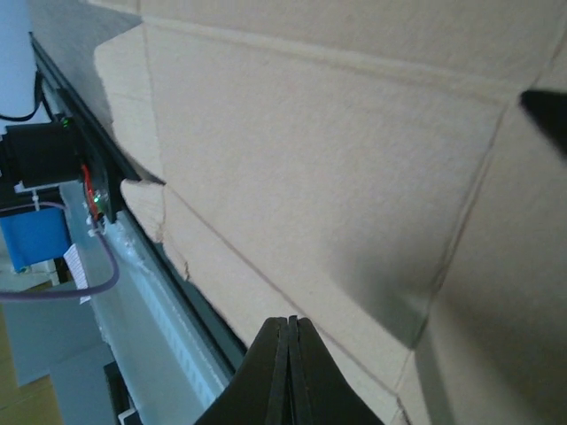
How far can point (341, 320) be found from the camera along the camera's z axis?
119mm

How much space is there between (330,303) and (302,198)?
38mm

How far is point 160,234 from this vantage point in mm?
249

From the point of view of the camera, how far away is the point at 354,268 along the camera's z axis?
0.108 metres

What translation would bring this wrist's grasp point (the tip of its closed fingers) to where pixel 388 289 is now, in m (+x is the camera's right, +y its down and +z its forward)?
(0.029, -0.012, 0.005)

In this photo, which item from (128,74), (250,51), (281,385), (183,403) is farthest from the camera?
(183,403)

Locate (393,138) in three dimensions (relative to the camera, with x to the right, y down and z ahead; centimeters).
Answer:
(2.8, -1.8, 8.6)

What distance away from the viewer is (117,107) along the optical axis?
0.246m

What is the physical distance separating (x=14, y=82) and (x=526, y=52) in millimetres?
706

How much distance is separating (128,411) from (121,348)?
17.7cm

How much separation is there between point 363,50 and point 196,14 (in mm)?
88

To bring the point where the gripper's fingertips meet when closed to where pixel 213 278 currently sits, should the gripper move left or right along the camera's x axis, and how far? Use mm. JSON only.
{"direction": "left", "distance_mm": 41}

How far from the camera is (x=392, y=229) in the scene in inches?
3.68

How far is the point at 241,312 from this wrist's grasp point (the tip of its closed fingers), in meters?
0.089

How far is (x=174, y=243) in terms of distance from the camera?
0.233 metres

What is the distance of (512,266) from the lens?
0.072 metres

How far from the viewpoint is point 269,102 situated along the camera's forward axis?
0.120 metres

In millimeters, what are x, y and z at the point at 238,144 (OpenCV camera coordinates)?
(-18, -28, 142)

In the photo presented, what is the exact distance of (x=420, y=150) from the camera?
0.081 meters

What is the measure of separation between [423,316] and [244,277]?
0.094 m

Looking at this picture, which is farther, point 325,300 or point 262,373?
point 325,300

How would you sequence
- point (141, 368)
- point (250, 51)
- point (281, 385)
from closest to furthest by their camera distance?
1. point (281, 385)
2. point (250, 51)
3. point (141, 368)

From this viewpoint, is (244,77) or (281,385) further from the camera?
(244,77)

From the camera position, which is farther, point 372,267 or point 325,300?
point 325,300

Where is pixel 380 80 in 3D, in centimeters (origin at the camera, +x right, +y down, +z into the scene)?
(2.4, -3.3, 8.5)

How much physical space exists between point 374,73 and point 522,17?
3.2 cm

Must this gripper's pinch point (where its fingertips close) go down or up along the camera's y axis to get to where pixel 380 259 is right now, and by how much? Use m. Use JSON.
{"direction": "up", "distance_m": 0.021}
